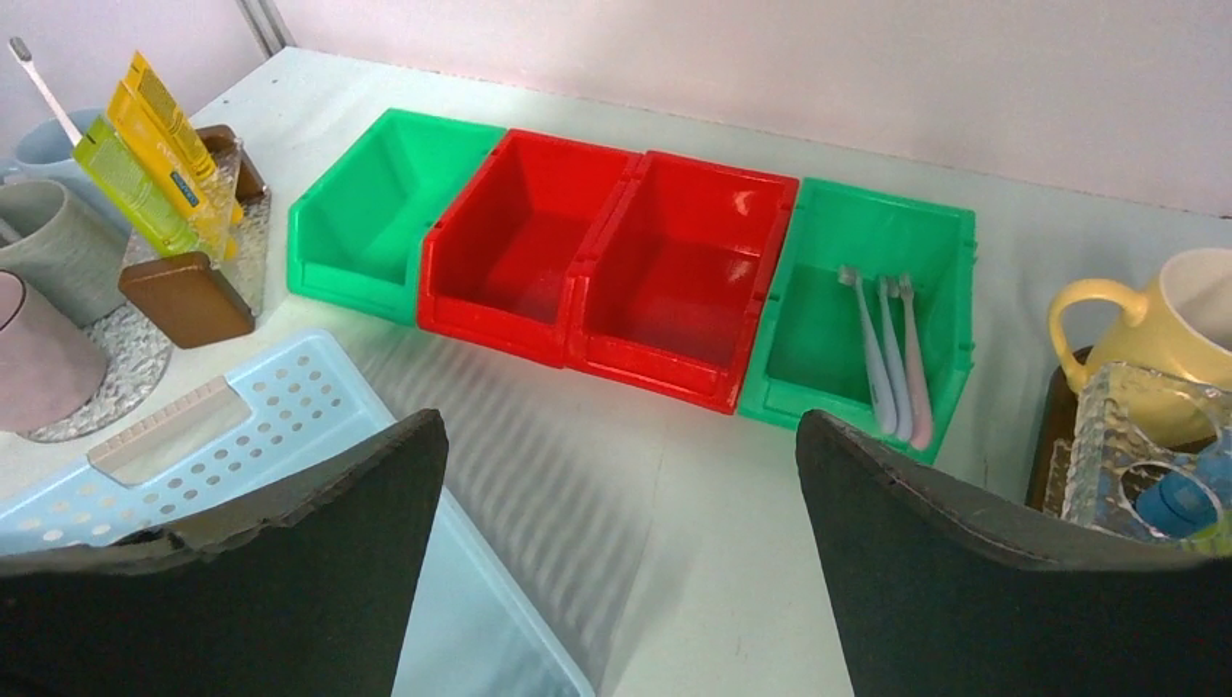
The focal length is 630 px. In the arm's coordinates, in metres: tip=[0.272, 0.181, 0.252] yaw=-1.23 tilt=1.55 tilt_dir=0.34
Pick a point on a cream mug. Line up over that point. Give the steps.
Cream mug: pixel (1170, 333)
Going straight down, the gripper lands at: (669, 656)
Offset right in the picture ≈ 0.259 m
Offset up in the picture ≈ 0.117 m
Picture right, in the arm's axes = (cos(yaw), sin(yaw)) = (cos(-1.23), sin(-1.23)) = (0.334, -0.942)
Picture up, in the arm's axes = (-sin(yaw), cos(yaw)) = (0.942, 0.334)
Move = offset right × picture right + offset up × picture up = 0.259 × (0.334, -0.942) + 0.117 × (0.942, 0.334) = (0.197, -0.205) m
Target = tip + move = (0.272, 0.181) + (0.197, -0.205) = (0.469, -0.024) m
Length of the move = √(0.197² + (-0.205)²) = 0.284 m
Already lined up (within 0.02 m)? 0.284 ≥ 0.02, so no
